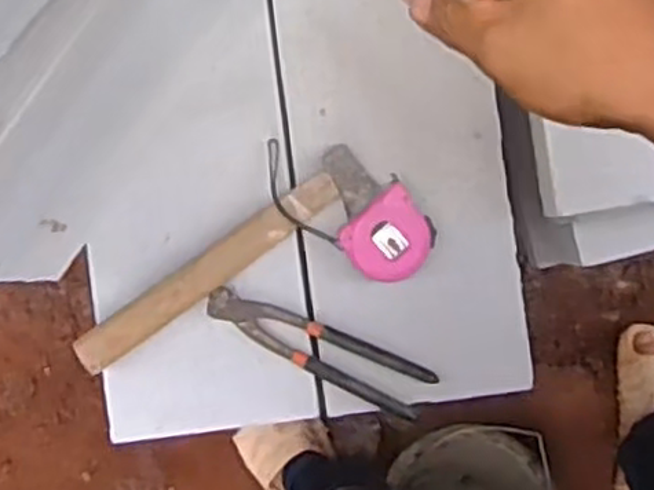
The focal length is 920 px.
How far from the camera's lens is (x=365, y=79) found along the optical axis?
0.876 meters

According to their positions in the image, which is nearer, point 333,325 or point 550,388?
point 333,325

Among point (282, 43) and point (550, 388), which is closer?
point (282, 43)

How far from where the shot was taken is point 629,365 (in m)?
1.392

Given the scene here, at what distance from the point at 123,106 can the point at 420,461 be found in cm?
65.6

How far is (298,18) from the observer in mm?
876

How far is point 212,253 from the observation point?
0.863m

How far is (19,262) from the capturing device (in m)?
0.750

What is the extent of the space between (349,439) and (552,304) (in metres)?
0.400

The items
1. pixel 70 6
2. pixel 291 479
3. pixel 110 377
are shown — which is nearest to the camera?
pixel 70 6

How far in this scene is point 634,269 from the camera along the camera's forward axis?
1.501 meters

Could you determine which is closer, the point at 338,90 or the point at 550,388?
the point at 338,90

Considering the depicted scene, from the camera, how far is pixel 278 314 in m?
0.873

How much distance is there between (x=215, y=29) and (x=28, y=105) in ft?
0.963

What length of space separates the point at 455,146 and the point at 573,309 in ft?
2.307

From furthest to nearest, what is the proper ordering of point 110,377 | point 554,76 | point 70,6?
point 110,377
point 70,6
point 554,76

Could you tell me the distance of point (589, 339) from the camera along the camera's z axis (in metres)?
1.452

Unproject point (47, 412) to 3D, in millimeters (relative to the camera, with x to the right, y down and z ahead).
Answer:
(-405, 243, 1353)

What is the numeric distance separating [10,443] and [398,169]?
2.588 ft

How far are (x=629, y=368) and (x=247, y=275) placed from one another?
2.515 feet

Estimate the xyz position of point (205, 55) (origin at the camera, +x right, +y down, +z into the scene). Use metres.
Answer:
(-0.114, -0.178, 0.871)

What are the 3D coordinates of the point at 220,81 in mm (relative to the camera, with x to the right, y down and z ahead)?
(-101, -155, 879)

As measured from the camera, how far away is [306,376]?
2.875 ft
